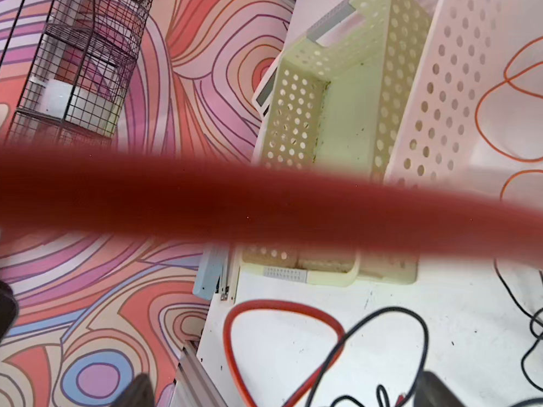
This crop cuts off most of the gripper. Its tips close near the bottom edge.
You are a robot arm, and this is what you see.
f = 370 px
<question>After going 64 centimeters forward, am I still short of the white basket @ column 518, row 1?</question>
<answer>No.</answer>
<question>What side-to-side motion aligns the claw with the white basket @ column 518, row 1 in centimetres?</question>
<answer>Right 21.3 centimeters.</answer>
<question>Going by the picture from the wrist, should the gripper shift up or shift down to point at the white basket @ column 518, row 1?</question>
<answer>Up.</answer>
